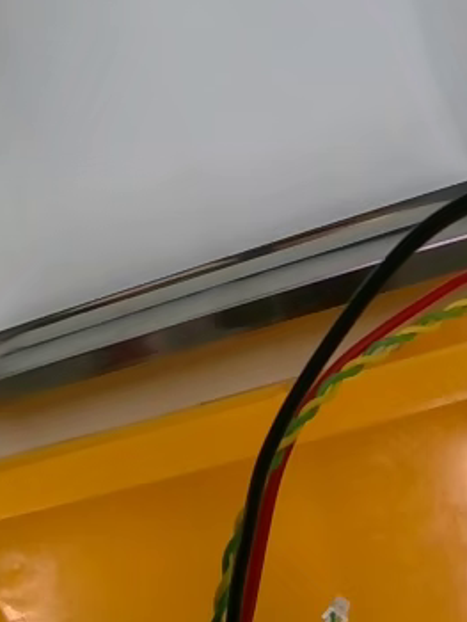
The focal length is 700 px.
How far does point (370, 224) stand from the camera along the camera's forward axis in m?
0.24

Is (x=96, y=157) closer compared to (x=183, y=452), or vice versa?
(x=183, y=452)

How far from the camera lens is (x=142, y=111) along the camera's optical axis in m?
0.25

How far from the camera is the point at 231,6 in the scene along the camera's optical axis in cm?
23.6

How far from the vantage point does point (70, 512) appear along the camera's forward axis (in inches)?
11.21

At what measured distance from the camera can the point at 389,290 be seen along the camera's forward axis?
0.23 m

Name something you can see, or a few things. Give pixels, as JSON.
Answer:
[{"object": "black cable", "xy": [352, 301]}]

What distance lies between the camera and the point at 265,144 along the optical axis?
0.24 metres

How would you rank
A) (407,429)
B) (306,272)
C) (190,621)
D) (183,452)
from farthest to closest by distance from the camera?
(190,621) → (407,429) → (306,272) → (183,452)

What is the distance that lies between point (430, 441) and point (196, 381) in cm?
9.3

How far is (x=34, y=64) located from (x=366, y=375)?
0.507 ft

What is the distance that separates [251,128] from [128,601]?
0.653 feet

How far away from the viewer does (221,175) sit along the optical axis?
0.25 metres

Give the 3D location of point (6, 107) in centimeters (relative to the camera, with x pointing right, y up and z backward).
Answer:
(-7.9, 7.1, -24.9)

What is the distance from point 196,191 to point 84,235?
44 mm

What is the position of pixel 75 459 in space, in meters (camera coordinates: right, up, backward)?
(-0.047, -0.045, -0.207)

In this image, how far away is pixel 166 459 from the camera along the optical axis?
0.672 ft

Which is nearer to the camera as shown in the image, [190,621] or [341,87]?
[341,87]
